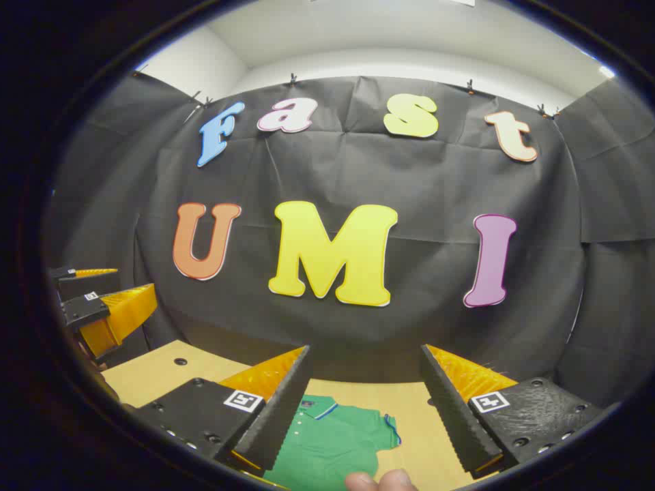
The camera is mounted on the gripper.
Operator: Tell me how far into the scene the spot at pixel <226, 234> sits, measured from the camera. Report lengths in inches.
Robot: 26 in
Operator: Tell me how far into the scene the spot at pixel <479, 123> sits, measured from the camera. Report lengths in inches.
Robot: 24 in
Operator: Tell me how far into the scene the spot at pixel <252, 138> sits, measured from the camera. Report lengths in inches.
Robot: 28 in
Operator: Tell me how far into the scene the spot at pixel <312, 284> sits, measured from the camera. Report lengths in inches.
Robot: 24 in
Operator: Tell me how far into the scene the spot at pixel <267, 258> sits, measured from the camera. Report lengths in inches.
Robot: 26 in
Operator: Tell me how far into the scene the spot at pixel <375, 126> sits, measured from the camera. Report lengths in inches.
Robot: 26 in
